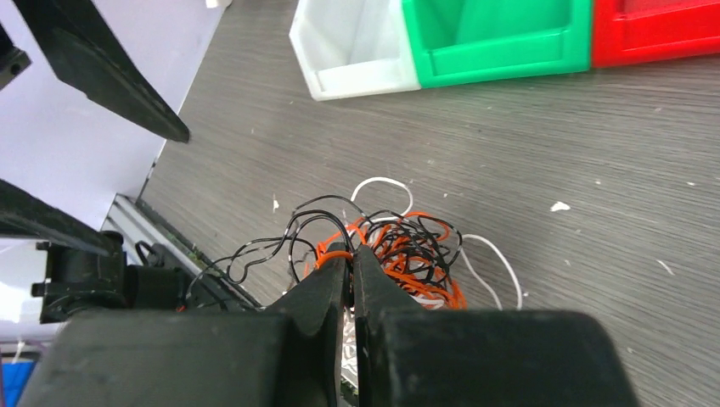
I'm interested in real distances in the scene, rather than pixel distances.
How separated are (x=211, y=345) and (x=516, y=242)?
257 millimetres

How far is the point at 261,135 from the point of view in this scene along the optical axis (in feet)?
1.508

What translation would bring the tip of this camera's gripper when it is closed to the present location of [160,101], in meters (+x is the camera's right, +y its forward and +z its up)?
(-0.097, 0.038, 0.073)

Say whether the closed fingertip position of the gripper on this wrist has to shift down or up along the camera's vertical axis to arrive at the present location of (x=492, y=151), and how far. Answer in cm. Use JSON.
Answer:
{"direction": "up", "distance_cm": 6.2}

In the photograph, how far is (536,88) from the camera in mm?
275

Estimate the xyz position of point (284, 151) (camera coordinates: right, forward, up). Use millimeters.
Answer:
(-83, 427, 66)

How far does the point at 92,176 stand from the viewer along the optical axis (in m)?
0.631

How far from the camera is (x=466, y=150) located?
0.969ft

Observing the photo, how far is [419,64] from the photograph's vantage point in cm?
28.9

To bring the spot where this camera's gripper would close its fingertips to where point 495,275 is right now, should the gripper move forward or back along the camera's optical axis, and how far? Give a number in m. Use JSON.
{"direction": "forward", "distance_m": 0.110}

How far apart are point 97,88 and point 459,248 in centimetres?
24.7

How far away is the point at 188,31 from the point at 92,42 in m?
0.582

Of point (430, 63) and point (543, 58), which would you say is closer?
point (543, 58)

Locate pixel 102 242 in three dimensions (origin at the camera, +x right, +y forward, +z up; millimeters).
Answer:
(-117, 167, -16)

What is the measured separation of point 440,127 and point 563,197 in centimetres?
11.4

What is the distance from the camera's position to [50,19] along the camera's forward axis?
0.510 ft

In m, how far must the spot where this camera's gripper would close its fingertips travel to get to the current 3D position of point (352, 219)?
0.196

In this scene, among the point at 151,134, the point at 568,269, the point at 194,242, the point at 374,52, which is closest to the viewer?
the point at 568,269

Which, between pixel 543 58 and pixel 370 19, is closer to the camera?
pixel 543 58

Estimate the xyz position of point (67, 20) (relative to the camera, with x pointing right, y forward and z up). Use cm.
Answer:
(-12.1, 15.3, 7.9)

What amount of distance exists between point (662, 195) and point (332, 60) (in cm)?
29.7

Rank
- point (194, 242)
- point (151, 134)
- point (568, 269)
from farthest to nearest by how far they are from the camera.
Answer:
point (151, 134)
point (194, 242)
point (568, 269)

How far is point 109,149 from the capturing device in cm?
63.5

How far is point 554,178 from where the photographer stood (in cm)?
25.2

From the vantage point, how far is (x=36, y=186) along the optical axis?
0.581 meters

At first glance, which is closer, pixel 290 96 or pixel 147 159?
pixel 290 96

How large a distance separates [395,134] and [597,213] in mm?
175
